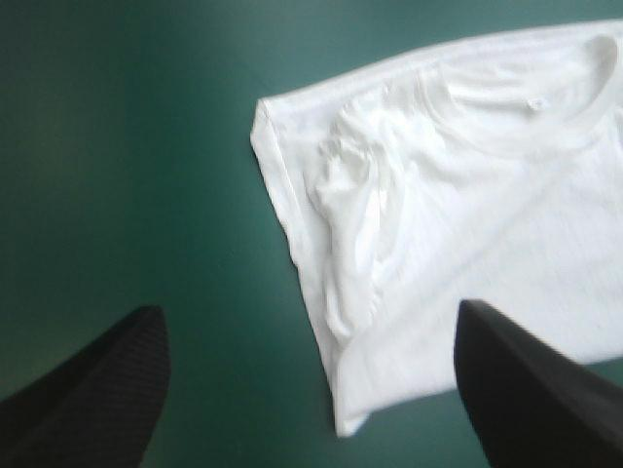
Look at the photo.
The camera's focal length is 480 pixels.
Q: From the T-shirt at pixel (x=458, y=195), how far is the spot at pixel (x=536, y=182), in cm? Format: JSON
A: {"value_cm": 6.9}
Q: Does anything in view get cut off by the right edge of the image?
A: Yes, the white cloth carries on past the right edge.
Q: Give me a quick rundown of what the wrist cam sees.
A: A white garment, apparently a T-shirt, is spread on a dark green surface with part of it folded or bunched up. It runs out of frame on the right. Two dark, blurry gripper fingers poke in from the bottom edge.
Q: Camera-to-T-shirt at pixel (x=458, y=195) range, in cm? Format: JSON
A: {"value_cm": 40.2}
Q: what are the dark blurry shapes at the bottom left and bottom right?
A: the gripper's fingers
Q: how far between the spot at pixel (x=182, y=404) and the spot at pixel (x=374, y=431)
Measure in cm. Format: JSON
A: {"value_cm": 14.2}
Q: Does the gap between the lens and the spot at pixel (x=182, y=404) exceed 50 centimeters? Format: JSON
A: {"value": false}
